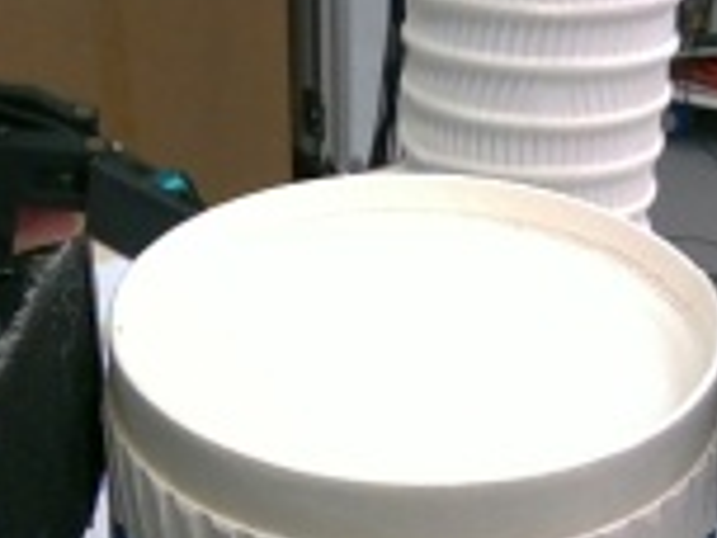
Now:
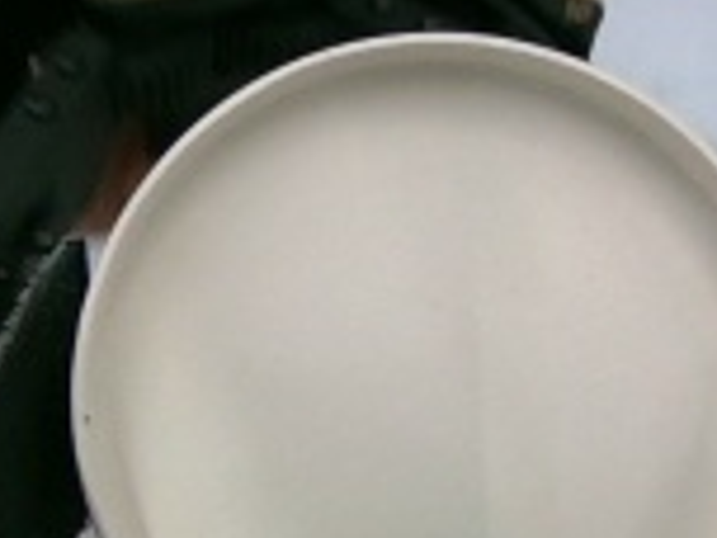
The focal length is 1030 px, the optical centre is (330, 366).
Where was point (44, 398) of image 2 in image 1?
on the gripper
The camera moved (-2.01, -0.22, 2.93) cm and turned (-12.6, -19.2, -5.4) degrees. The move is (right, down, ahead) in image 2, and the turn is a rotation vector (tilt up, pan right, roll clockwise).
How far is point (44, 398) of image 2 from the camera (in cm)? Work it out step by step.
In image 1: it moves with the camera, so can't triangulate
Estimated depth ≈ 9.2 cm
